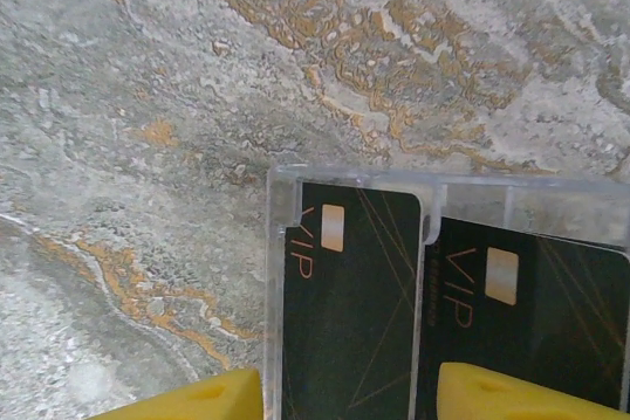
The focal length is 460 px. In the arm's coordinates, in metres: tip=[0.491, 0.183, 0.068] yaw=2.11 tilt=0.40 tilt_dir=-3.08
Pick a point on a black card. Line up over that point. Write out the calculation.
Black card: at (353, 249)
Going straight down, the gripper lands at: (338, 359)
Offset right in the picture ≈ 0.004 m
Offset up in the picture ≈ 0.027 m
Picture right, in the arm's axes = (cos(yaw), sin(yaw)) = (cos(2.11), sin(2.11)) = (-0.513, 0.858)
Picture up, in the arm's axes = (-sin(yaw), cos(yaw)) = (-0.858, -0.513)
Move = offset right × picture right + offset up × picture up = 0.004 × (-0.513, 0.858) + 0.027 × (-0.858, -0.513) = (-0.025, -0.010) m
New position = tip + move = (0.491, 0.183) + (-0.025, -0.010) = (0.466, 0.173) m
Length of the move = √((-0.025)² + (-0.010)²) = 0.027 m
Lined up already (within 0.02 m)? 0.027 ≥ 0.02, so no
